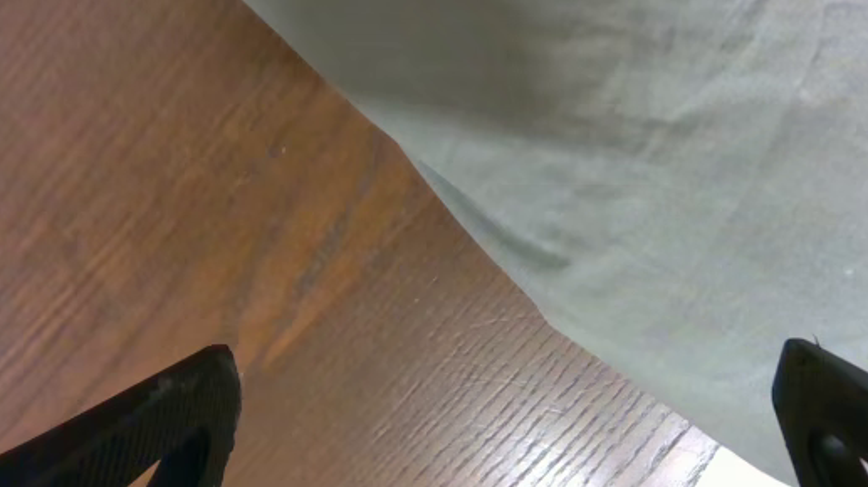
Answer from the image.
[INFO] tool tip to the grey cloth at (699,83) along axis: 11.2 cm
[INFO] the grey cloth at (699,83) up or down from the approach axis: Up
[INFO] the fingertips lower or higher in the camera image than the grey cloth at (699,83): Lower
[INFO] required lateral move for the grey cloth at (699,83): Right
